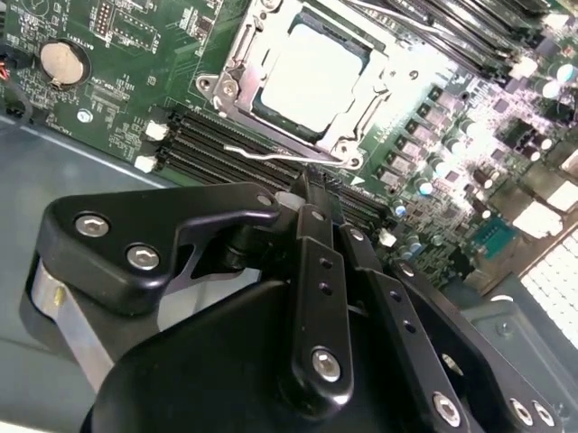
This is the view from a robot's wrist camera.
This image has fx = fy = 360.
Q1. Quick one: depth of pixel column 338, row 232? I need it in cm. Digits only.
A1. 12

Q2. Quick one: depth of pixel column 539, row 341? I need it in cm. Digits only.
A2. 18

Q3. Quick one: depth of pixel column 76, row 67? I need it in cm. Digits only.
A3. 18

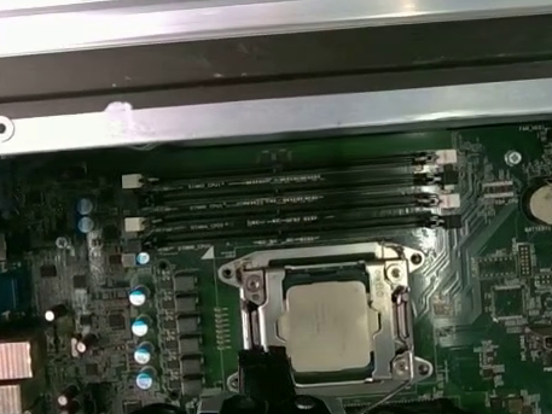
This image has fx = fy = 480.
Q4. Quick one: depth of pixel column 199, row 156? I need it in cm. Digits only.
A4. 24

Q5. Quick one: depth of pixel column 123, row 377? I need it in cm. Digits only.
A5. 24

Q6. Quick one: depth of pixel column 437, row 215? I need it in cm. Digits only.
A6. 23

